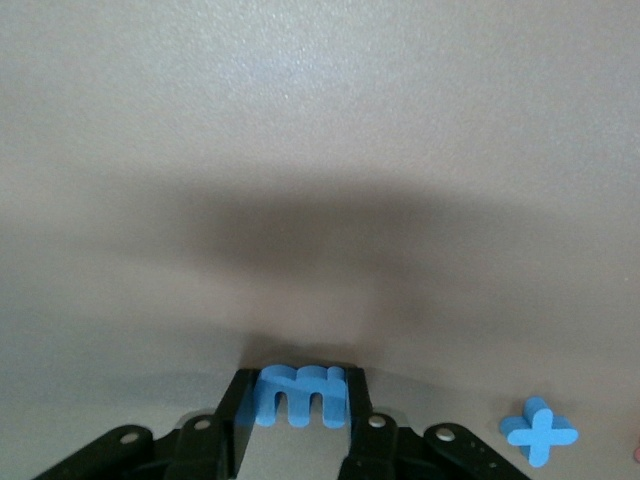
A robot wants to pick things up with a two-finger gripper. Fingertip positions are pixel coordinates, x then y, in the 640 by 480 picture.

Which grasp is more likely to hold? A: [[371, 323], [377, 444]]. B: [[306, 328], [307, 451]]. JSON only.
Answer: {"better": "B", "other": "misses"}

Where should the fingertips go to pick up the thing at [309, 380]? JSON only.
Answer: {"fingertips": [[298, 344], [299, 438]]}

